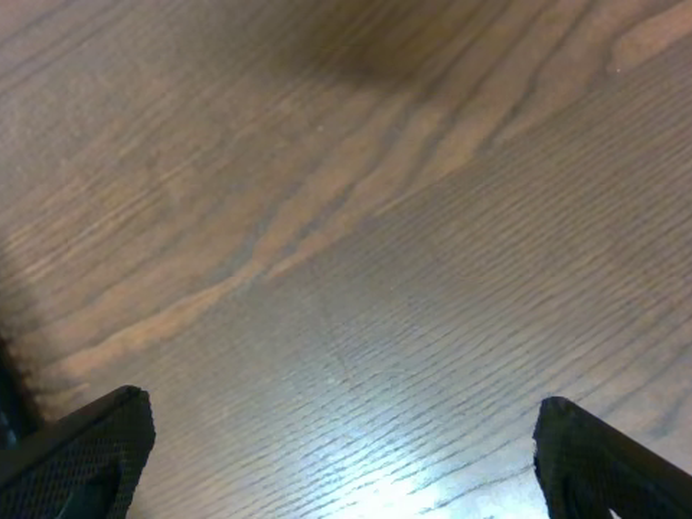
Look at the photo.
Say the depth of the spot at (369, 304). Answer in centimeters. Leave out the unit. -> 27.1
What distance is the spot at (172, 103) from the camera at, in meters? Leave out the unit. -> 0.285
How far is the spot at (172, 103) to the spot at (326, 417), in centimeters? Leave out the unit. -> 21.2
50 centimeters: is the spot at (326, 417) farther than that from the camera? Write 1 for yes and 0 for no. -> 0
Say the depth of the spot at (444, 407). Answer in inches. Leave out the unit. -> 10.5
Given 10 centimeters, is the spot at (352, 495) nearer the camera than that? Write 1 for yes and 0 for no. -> 0
